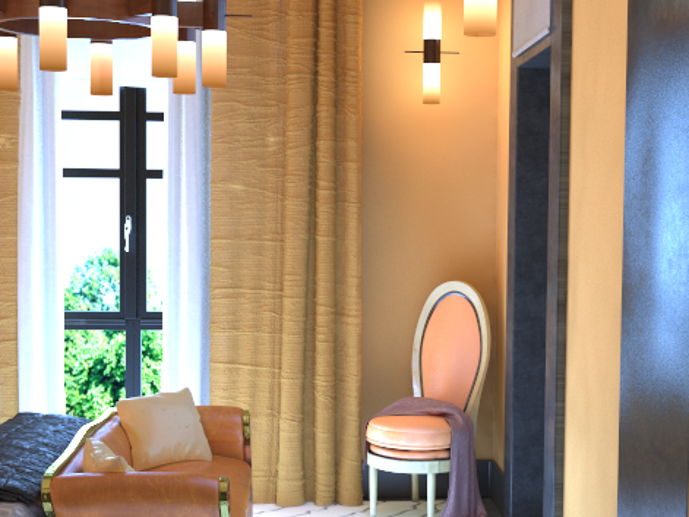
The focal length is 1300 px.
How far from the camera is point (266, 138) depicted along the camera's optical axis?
257 inches

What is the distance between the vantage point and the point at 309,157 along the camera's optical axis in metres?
6.47

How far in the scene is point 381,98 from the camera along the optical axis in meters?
6.68

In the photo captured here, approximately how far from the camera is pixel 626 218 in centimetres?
301

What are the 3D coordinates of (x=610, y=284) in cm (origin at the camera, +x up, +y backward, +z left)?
(-8, -413, -86)

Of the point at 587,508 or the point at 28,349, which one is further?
the point at 28,349

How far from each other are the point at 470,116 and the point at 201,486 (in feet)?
9.77

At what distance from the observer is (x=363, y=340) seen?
22.1 feet

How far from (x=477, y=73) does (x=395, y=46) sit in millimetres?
445

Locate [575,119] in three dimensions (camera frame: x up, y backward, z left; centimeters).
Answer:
(51, -473, -85)

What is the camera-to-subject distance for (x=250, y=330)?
21.6ft

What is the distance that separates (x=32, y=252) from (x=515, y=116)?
2.47 m

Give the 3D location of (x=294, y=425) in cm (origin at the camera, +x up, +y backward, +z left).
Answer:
(-83, -651, 25)

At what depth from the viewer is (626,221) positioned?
3.01 metres

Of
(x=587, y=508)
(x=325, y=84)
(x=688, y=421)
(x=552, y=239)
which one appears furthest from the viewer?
(x=325, y=84)

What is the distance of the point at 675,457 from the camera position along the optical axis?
2579mm

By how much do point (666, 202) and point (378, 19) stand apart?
4.17 metres

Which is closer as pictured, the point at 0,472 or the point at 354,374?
the point at 0,472

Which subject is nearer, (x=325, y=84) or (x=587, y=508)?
(x=587, y=508)

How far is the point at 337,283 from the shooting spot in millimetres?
6577

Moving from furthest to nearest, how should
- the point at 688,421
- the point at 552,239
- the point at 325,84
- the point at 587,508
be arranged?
the point at 325,84 > the point at 552,239 > the point at 587,508 > the point at 688,421

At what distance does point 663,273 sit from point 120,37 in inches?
115

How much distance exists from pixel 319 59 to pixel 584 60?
7.03 ft
